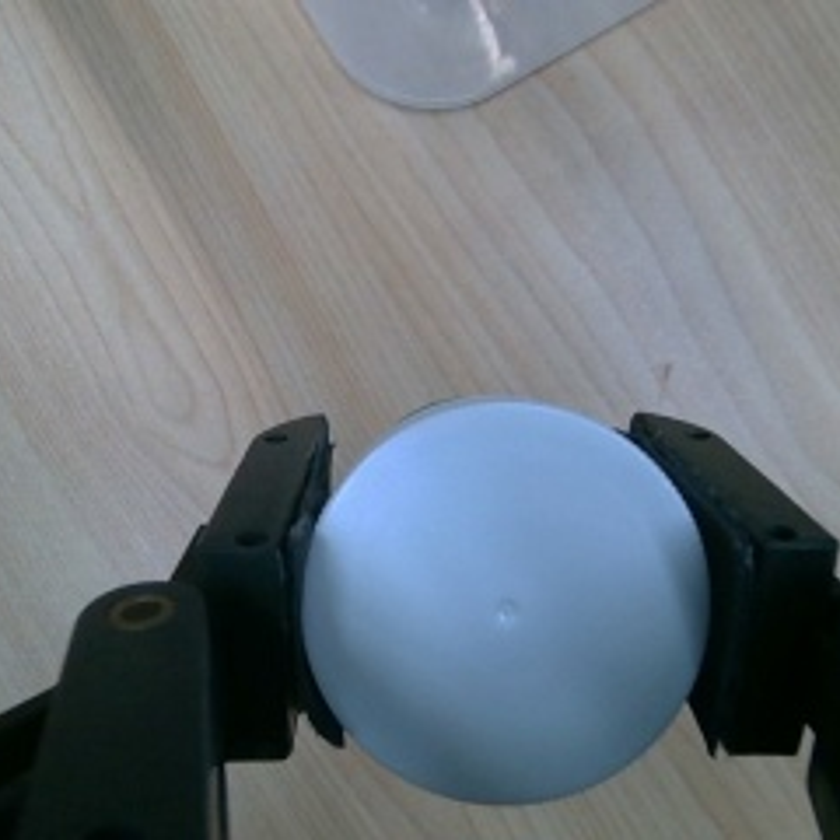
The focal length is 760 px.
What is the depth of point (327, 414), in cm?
18.1
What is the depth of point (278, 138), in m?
0.182
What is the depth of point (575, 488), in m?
0.079
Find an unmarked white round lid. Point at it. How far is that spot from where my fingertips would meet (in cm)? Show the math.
Where the fingertips would meet: pixel (475, 464), depth ≈ 11.2 cm
Unmarked white round lid: pixel (505, 586), depth ≈ 7.7 cm
Forward = object depth - fingertip depth = 7.7 - 11.2 = -3.5 cm
Right of the fingertips ≈ 0.0 cm
Down from the fingertips ≈ 1.0 cm
Total distance = sqrt(forward^2 + right^2 + down^2) = sqrt((-3.5)^2 + 0.0^2 + 1.0^2) = 3.6 cm
